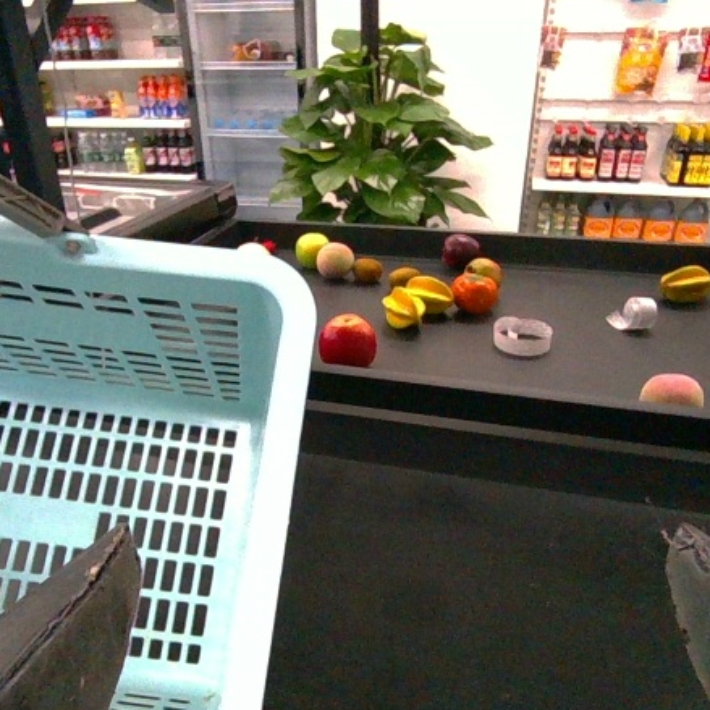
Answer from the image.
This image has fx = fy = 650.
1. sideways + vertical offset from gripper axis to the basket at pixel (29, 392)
left: 9.4 inches, down: 6.5 inches
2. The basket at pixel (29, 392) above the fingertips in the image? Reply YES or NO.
YES
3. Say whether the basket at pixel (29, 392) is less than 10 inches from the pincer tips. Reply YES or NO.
NO
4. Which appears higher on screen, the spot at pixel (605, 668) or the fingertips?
the fingertips
